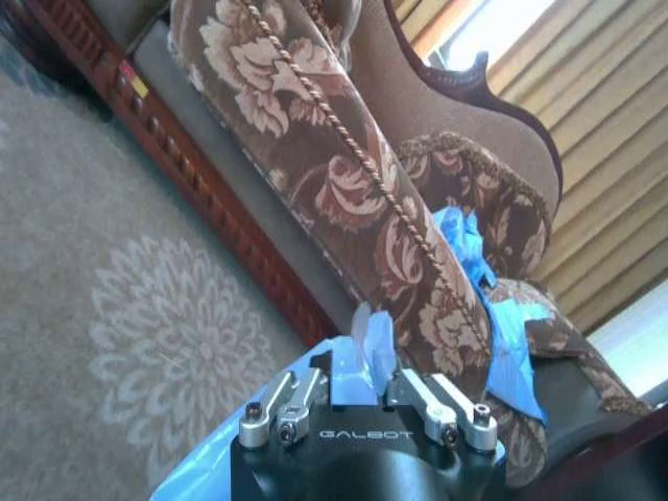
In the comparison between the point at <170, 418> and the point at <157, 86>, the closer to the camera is the point at <170, 418>.
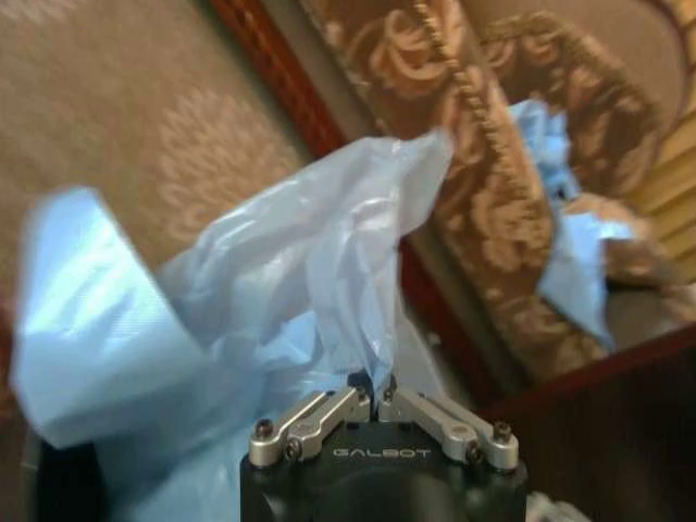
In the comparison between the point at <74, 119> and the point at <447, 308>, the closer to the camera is the point at <74, 119>.
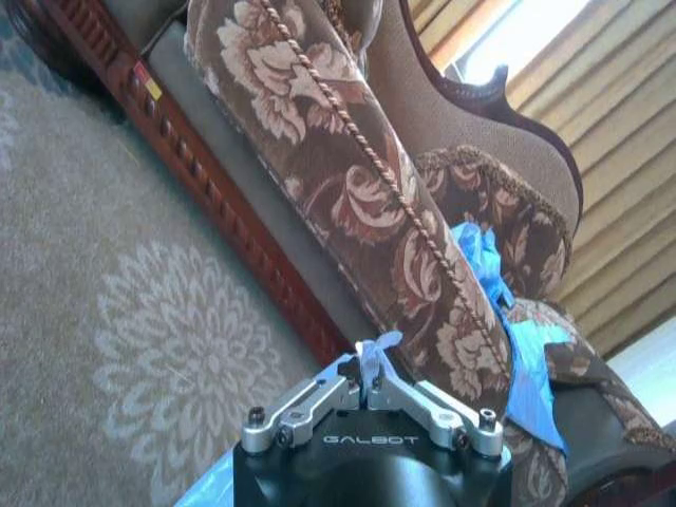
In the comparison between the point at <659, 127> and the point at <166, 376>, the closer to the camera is the point at <166, 376>.
